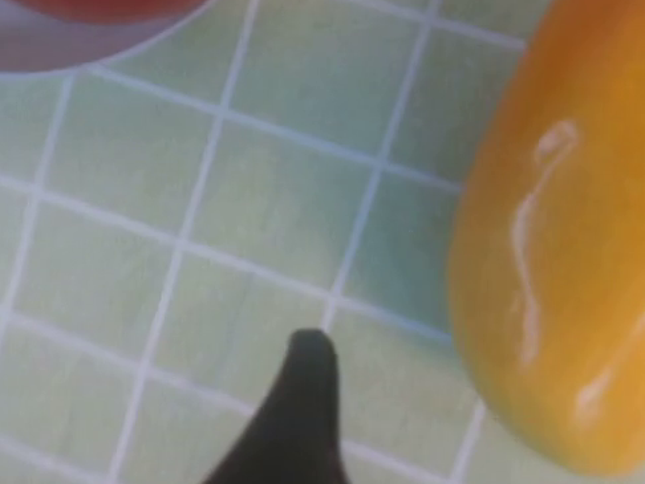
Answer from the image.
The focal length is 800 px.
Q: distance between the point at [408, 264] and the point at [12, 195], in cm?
12.7

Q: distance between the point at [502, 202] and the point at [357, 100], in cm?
7.3

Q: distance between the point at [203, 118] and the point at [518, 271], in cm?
11.1

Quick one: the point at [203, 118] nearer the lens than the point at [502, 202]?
No

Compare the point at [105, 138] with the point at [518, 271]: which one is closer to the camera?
point at [518, 271]

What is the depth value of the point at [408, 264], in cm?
23.7

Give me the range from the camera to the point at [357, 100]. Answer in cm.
23.4

